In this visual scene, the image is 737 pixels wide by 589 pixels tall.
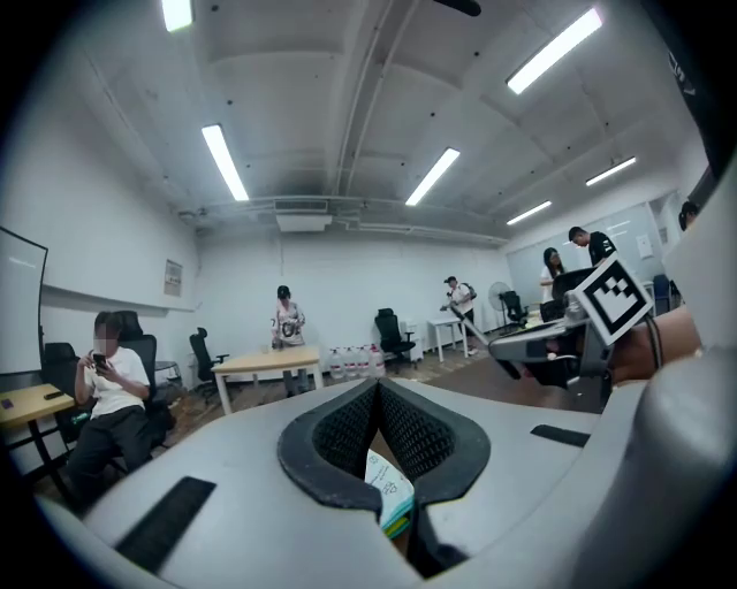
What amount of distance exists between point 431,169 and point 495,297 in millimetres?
3819

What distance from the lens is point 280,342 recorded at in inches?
87.85

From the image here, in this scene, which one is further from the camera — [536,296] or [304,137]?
[536,296]

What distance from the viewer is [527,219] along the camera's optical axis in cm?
411.5

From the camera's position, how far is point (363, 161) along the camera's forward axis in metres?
2.618

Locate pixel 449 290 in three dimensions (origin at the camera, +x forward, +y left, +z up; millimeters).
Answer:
(4324, -1927, 81)

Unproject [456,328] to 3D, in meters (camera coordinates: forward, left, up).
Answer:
(4.100, -2.034, -0.875)

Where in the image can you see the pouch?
(389, 491)

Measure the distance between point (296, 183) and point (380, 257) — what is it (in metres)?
2.273

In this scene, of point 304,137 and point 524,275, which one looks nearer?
point 304,137

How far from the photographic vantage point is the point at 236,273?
2.899 m

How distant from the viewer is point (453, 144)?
2330 millimetres

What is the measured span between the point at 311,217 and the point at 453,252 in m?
3.721

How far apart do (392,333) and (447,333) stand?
1579 mm

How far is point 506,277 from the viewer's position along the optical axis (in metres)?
5.199

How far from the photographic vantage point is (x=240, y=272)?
115.14 inches

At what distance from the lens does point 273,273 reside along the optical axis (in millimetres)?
3135

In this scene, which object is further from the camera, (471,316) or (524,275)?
(524,275)
